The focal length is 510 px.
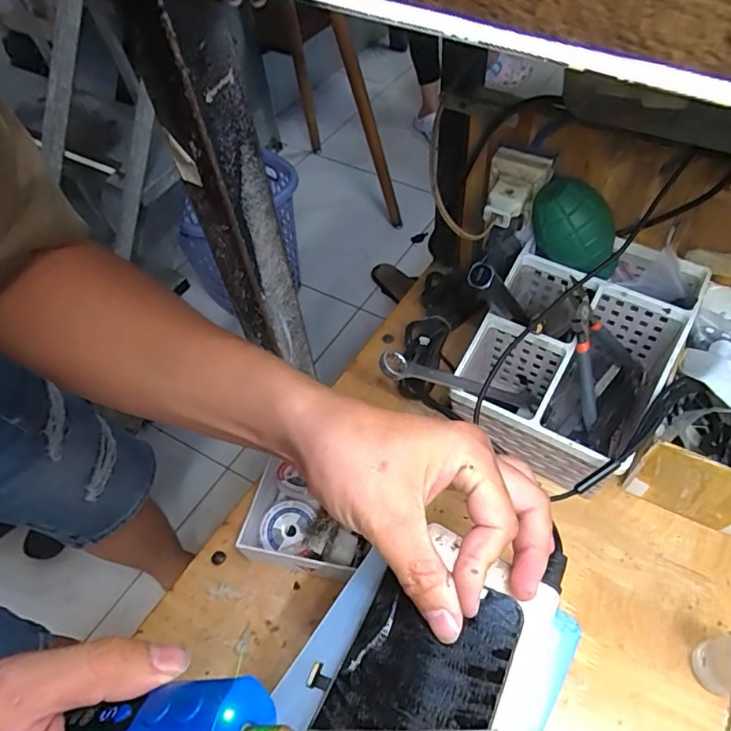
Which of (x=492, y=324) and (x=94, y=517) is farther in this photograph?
(x=94, y=517)

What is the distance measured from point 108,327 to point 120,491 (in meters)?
0.489

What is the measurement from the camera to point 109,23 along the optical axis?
2.933 feet

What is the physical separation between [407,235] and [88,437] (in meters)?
1.245

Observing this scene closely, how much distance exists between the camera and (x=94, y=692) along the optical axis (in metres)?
0.203

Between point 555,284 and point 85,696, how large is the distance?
16.52 inches

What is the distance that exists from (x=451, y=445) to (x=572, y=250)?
0.252m

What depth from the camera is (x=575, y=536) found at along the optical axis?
0.396 m

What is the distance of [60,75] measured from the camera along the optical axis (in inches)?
28.01

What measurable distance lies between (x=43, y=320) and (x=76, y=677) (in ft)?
0.640

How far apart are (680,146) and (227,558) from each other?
461mm

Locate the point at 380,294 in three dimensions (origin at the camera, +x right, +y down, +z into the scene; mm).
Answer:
(52, -207, 1540)

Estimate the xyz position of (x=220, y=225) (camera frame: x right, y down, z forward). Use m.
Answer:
(-0.072, -0.070, 0.274)

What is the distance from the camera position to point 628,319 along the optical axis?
0.422 meters

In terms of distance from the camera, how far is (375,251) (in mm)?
1656

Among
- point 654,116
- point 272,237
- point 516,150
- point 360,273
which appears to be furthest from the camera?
point 360,273

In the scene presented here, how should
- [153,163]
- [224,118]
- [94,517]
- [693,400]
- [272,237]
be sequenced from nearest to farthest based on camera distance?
[224,118] → [272,237] → [693,400] → [94,517] → [153,163]

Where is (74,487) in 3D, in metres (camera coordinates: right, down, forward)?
(-0.344, 0.149, 0.640)

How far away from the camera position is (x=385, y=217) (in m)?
1.724

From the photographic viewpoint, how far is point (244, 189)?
0.867 ft

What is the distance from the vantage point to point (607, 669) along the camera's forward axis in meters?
0.337

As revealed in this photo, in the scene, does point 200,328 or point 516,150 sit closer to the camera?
point 200,328

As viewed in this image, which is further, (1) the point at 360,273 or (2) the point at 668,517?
(1) the point at 360,273
